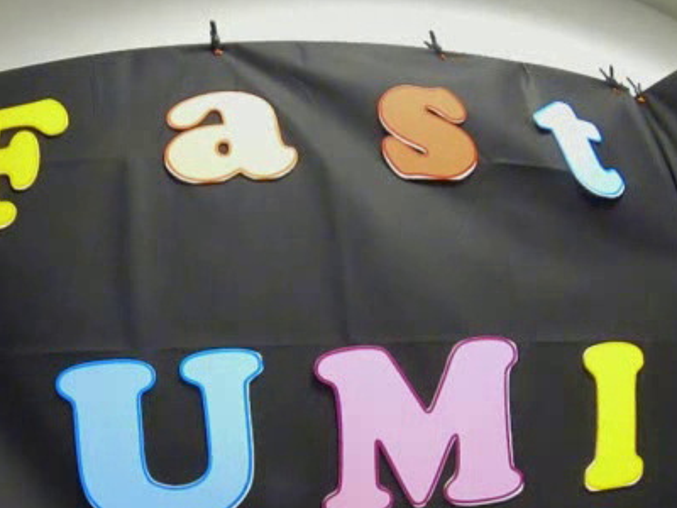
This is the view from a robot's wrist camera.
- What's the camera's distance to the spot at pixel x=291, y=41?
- 1.157 metres.
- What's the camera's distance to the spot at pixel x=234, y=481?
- 0.754 metres.
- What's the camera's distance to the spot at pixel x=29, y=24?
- 1.108 metres.
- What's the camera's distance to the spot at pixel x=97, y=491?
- 0.698 metres.
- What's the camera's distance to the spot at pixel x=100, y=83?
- 1.024 metres.
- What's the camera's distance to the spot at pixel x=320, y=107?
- 1.080 metres.
